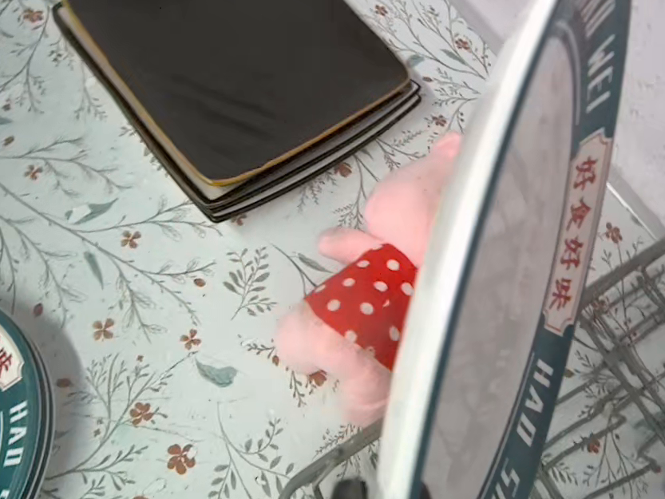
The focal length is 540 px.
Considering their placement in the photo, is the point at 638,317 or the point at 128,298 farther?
the point at 638,317

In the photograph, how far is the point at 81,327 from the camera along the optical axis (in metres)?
0.370

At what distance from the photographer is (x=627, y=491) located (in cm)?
36.9

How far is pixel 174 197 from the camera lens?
420 millimetres

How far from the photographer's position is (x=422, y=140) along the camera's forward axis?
0.481 metres

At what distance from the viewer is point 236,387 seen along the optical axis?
0.367 meters

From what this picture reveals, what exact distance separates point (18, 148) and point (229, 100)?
16.1cm

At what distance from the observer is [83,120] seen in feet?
1.432

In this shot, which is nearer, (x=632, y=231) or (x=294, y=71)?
(x=294, y=71)

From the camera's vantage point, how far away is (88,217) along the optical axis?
0.403m

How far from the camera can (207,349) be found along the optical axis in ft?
1.230

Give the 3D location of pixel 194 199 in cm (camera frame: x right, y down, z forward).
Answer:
(-9.5, -3.4, 38.6)

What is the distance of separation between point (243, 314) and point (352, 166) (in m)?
0.151

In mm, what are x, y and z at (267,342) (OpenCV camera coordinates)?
(-43, 59, 382)

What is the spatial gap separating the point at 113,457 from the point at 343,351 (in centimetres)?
14.9

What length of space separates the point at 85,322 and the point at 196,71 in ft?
0.595

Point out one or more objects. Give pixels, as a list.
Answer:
- held plate [527, 238]
